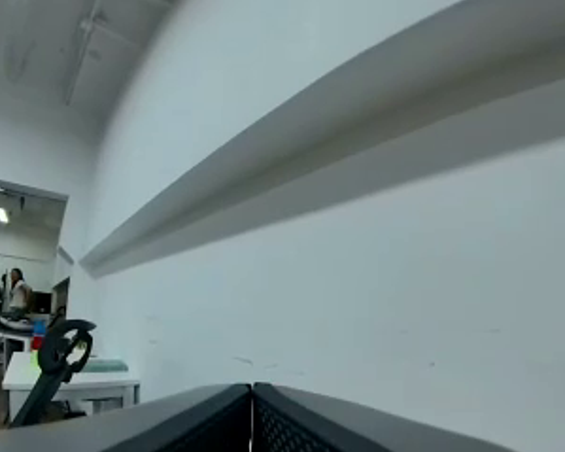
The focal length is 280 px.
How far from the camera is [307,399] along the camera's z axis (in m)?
0.089

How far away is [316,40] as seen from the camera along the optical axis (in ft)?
1.595

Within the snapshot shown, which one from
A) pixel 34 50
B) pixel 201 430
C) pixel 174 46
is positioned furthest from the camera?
pixel 34 50

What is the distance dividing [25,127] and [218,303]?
3.195 metres

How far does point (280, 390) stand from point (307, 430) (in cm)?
2.4

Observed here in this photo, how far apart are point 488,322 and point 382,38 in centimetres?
43.2

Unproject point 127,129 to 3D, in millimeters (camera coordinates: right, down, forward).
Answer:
(-975, -632, 1624)

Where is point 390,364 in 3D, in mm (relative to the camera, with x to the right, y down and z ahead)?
(180, 223, 424)

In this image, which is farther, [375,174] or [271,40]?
[271,40]

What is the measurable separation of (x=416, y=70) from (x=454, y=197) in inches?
8.61

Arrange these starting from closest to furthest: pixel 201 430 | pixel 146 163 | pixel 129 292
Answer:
pixel 201 430 → pixel 146 163 → pixel 129 292

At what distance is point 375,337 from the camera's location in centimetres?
45.6

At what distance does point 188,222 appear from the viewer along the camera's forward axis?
105.9 cm

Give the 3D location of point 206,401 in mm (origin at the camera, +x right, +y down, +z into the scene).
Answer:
(-25, 60, 85)

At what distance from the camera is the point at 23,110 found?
2.282 meters

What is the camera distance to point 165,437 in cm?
6.1

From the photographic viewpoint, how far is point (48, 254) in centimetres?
566.1

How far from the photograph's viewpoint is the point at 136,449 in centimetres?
5.4

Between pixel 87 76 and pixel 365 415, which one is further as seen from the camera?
pixel 87 76

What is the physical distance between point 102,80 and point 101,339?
247.2 cm

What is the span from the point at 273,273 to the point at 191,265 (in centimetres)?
42.0

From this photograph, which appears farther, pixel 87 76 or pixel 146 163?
pixel 87 76

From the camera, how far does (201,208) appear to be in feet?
3.293
